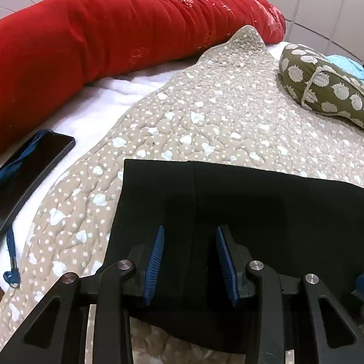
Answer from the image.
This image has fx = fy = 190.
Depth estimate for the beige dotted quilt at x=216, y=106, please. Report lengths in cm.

Maybe 24.3 cm.

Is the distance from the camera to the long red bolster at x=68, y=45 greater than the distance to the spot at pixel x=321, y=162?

nope

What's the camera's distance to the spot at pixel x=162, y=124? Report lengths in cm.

Close to 20.7 cm.

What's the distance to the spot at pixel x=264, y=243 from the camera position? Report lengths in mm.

I'd estimate 124 mm.

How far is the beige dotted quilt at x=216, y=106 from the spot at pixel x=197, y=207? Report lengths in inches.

roughly 6.6 in

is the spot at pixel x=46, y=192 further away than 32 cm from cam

nope

